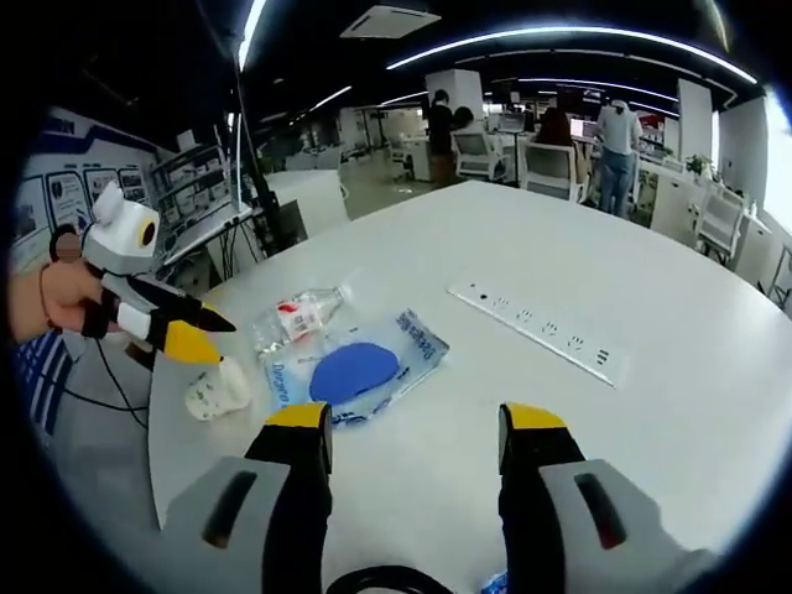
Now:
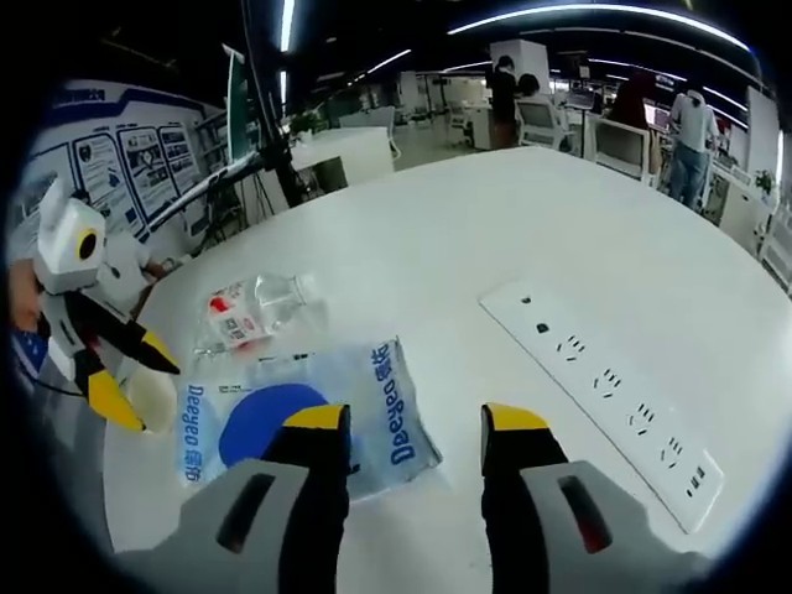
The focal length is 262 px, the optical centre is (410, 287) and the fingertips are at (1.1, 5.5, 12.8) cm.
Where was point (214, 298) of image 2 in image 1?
[281, 305]
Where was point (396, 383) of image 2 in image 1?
[416, 326]
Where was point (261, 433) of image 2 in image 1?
[347, 371]
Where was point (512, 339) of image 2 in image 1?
[469, 304]
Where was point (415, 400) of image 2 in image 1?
[428, 330]
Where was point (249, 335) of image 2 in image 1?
[309, 327]
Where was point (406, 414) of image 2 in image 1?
[427, 336]
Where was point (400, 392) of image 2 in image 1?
[420, 329]
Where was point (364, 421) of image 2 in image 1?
[404, 348]
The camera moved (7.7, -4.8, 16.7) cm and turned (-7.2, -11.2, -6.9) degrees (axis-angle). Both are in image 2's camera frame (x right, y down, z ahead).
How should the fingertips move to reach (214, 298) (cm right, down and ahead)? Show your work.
In image 1: (281, 305)
Lens distortion: too large to triangulate
Depth by eye ≈ 20.3 cm
Right of the camera ≈ -19.1 cm
Down from the camera ≈ 1.2 cm
Offset = (right, down, depth) − fingertips = (-19.1, 1.2, 20.3) − (1.1, 5.5, 12.8) = (-20.2, -4.3, 7.5) cm
Between the fingers? no
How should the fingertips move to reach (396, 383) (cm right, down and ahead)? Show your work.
In image 1: (416, 326)
Lens distortion: small
Corrected for the turn = (416, 326) rotated by (7.2, 11.2, 6.9) degrees = (465, 297)
Disparity in y = 297 − 383 = -86 px
Pixels from centre = 297 − 287 = 10 px
Depth = (focal length × move down − pixels from centre × move ahead) / disparity = (262 × (-4.8) − 10 × 16.7) / (-86) = (-1257.6 − 167) / (-86) = -1424.6 / (-86) = 16.6 cm
Right of the camera ≈ -0.9 cm
Down from the camera ≈ 6.4 cm
Offset = (right, down, depth) − fingertips = (-0.9, 6.4, 16.6) − (1.1, 5.5, 12.8) = (-2.0, 0.9, 3.8) cm
Between the fingers? no
